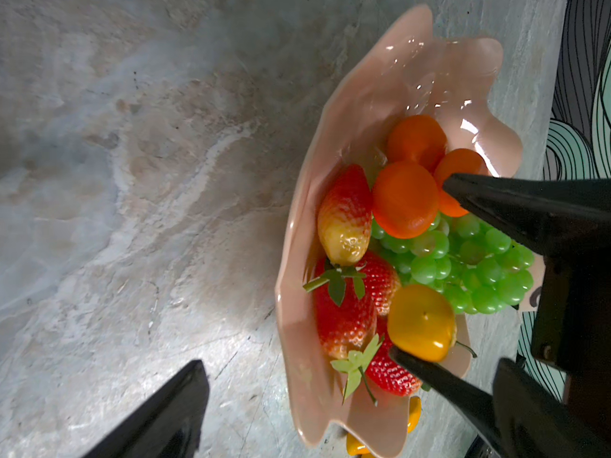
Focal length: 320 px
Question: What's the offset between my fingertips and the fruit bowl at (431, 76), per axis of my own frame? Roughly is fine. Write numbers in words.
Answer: right fifty-three millimetres, up fifty-seven millimetres and forward one hundred fifty-seven millimetres

